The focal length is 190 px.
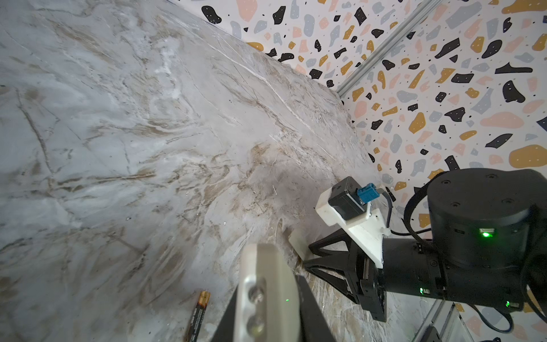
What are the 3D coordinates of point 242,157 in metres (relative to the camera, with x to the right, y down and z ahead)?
(-0.047, -0.034, 0.320)

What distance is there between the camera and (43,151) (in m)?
0.179

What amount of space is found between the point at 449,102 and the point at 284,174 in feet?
1.948

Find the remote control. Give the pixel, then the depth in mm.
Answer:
(266, 264), 68 mm

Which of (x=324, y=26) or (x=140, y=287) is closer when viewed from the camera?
(x=140, y=287)

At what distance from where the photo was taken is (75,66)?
8.97 inches

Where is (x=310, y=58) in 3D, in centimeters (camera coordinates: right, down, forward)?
(14.0, -38.7, 65.5)

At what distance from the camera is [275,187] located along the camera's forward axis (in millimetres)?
336

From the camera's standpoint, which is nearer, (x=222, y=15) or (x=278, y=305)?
(x=278, y=305)

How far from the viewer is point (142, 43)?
301 millimetres

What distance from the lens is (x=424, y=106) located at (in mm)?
621

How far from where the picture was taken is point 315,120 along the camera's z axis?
54.6 cm

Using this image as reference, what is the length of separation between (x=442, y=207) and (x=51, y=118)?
36.8 cm

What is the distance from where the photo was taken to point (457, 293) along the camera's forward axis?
18.1cm

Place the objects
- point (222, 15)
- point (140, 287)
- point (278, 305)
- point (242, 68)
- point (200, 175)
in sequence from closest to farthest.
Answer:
point (278, 305) → point (140, 287) → point (200, 175) → point (242, 68) → point (222, 15)

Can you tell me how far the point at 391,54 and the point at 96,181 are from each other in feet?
2.918

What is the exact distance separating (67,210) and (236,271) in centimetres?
17.2

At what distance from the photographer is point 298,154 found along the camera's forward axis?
0.423m
